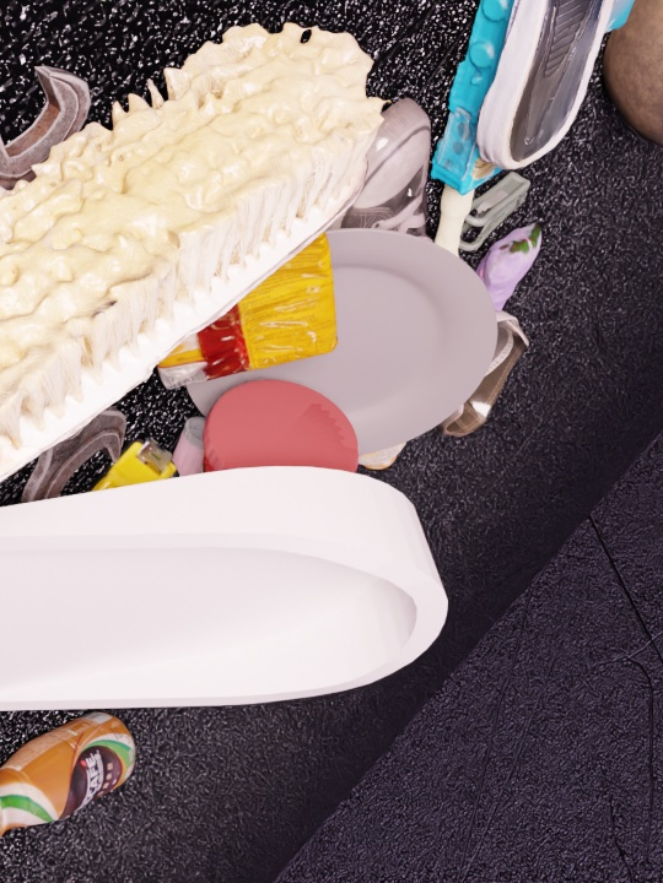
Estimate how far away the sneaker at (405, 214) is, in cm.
67.6
